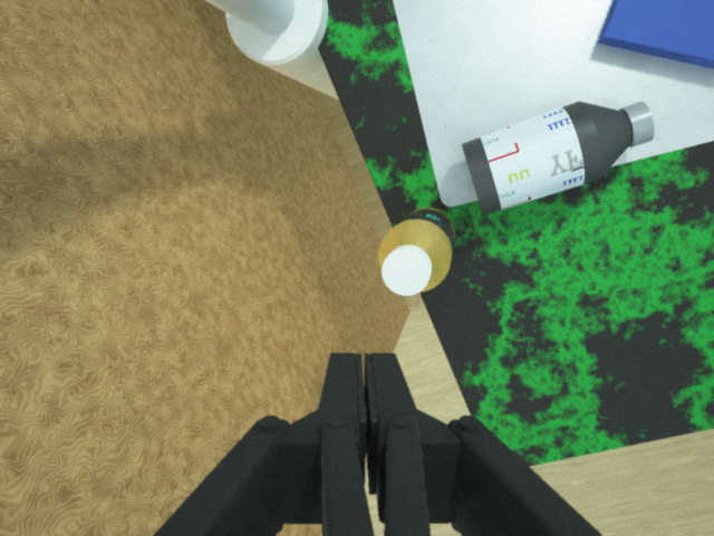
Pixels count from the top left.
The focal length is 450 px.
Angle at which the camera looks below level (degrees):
71
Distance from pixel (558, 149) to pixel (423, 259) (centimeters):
14
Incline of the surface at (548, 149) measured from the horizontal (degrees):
9
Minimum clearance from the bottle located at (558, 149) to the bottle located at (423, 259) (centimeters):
3
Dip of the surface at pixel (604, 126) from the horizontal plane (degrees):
37
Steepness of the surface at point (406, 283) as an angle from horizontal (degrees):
0
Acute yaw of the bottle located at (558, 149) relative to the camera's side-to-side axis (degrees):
20
